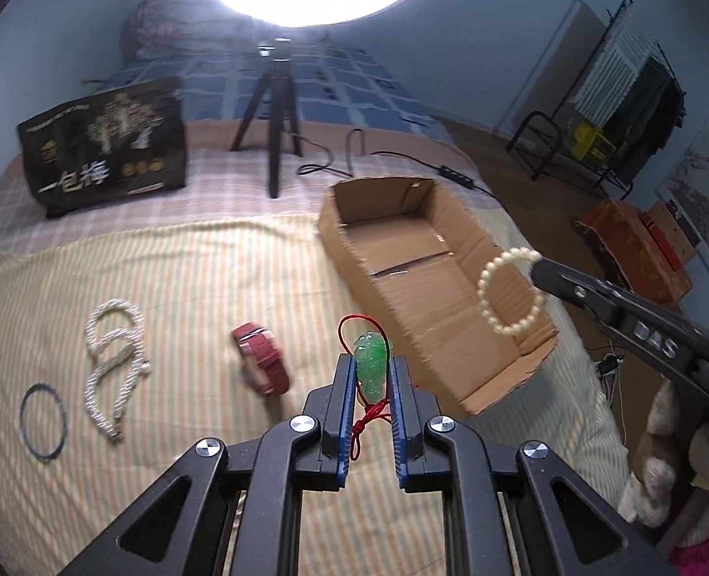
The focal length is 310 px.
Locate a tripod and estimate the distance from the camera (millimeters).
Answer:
(274,122), 331 millimeters

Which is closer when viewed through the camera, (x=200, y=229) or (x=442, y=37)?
(x=200, y=229)

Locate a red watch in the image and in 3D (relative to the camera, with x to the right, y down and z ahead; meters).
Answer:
(262, 363), at (-0.064, 0.052, 0.201)

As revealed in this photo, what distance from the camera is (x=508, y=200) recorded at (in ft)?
4.31

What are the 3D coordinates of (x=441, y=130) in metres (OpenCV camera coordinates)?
(0.227, -0.417, 0.716)

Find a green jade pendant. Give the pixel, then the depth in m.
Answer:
[371,366], 0.119 m

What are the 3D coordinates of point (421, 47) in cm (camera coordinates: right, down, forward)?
(35.8, -135.5, 130.6)

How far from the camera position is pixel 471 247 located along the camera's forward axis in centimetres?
36.5

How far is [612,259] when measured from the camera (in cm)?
120.4

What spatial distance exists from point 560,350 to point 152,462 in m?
0.49

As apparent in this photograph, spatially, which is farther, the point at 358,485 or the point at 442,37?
the point at 442,37

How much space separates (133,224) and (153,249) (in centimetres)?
5.8

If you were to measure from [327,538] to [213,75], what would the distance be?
3.084 ft

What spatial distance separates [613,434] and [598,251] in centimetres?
144.3

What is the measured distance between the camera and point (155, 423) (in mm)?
194

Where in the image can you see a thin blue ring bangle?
(44, 419)

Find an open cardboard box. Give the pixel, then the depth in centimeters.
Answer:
(474, 221), 35.4 centimeters

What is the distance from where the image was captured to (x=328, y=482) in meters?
0.07

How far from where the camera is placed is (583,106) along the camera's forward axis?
1.26m

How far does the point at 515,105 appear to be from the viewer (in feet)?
5.53

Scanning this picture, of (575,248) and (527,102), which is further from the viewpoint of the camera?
(527,102)

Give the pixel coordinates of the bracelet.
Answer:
(511, 291)

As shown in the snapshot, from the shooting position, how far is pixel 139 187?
303mm
